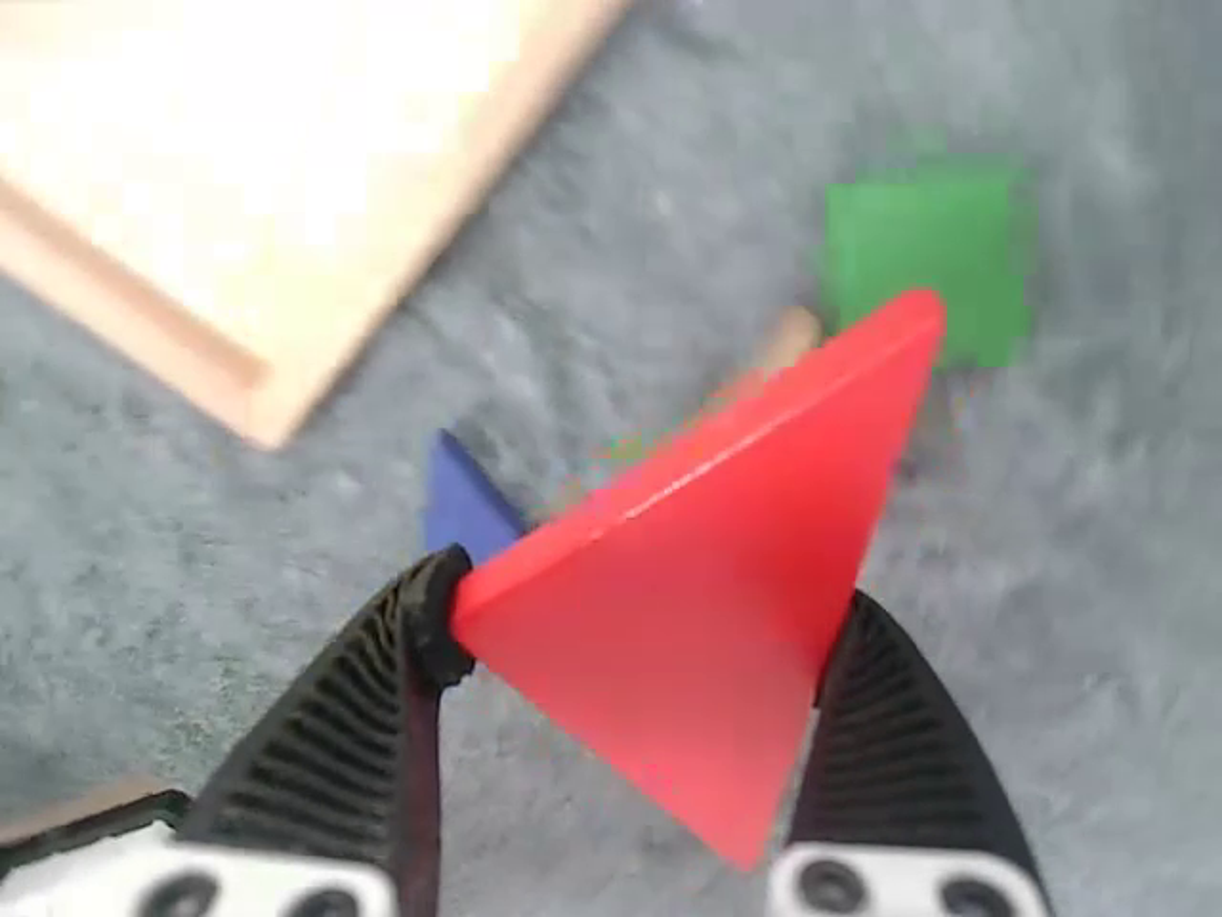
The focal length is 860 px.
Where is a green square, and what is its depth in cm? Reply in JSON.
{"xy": [930, 258], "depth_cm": 16.7}
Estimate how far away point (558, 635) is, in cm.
11.6
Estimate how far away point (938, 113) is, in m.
0.164
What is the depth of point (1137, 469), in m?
0.194
